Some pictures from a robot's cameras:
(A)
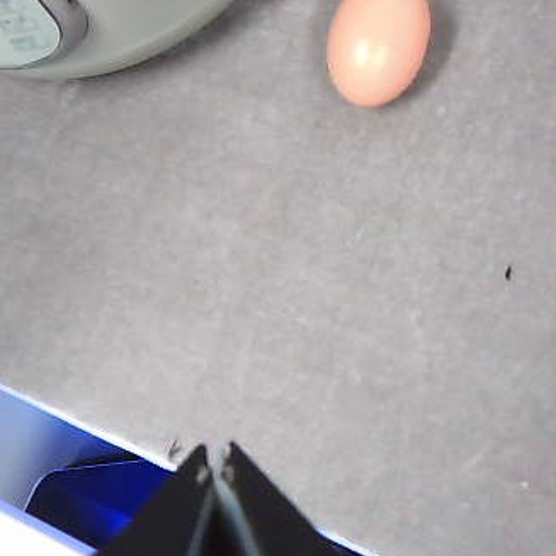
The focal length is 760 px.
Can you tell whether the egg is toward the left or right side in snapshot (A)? right
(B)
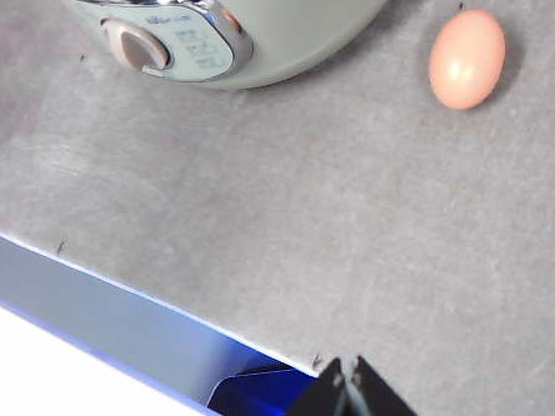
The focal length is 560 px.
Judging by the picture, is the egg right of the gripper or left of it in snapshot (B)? right
